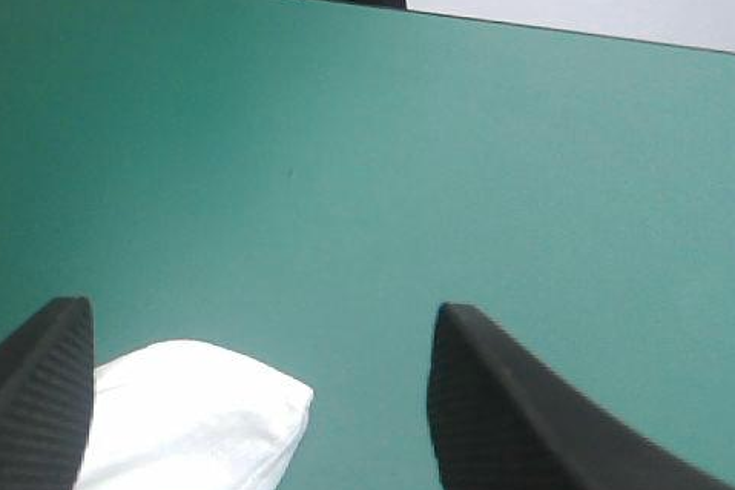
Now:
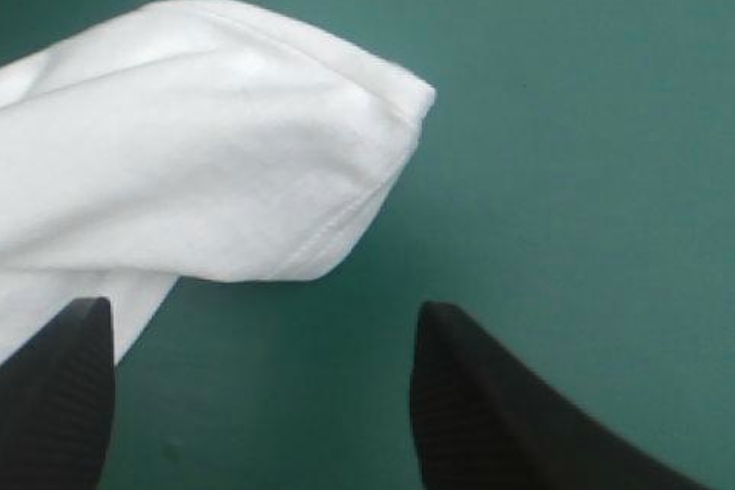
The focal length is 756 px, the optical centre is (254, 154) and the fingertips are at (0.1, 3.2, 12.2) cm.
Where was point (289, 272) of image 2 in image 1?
out of view
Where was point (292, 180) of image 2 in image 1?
[235, 445]
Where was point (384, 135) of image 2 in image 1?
[286, 416]
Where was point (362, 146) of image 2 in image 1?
[275, 422]
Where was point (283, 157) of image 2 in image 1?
[230, 430]
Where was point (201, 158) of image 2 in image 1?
[184, 430]
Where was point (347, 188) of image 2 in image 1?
[267, 448]
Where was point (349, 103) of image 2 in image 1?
[266, 397]
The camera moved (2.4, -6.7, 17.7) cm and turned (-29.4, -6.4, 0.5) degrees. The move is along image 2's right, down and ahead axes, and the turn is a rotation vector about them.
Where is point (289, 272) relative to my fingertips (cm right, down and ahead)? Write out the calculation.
Match in image 1: out of view, so can't triangulate
Estimated depth ~ 22.4 cm
Right of the camera = (x - centre x) * depth / focal length = (289 - 254) * 22.4 / 756 = 1.0 cm
Down from the camera = (y - centre y) * depth / focal length = (272 - 154) * 22.4 / 756 = 3.5 cm
Offset = (right, down, depth) - fingertips = (1.0, 3.5, 22.4) - (0.1, 3.2, 12.2) = (0.9, 0.3, 10.2) cm
Between the fingers? no
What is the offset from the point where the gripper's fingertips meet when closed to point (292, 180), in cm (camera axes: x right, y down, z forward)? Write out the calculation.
Match in image 1: (235, 445)
Lens distortion: small
Corrected for the turn = (235, 445) rotated by (29.4, 6.4, -0.5) degrees = (321, 43)
Parallax in y = 43 - 180 = -137 px
Pixels from centre = 43 - 154 = -111 px
Depth = (focal length * move down - pixels from centre * move ahead) / parallax = (756 * (-6.7) - (-111) * 17.7) / (-137) = (-5065.2 - (-1964.7)) / (-137) = -3100.5 / (-137) = 22.6 cm
Right of the camera = (x - centre x) * depth / focal length = (292 - 254) * 22.6 / 756 = 1.1 cm
Down from the camera = (y - centre y) * depth / focal length = (180 - 154) * 22.6 / 756 = 0.8 cm
Offset = (right, down, depth) - fingertips = (1.1, 0.8, 22.6) - (0.1, 3.2, 12.2) = (1.0, -2.4, 10.4) cm
Between the fingers? no
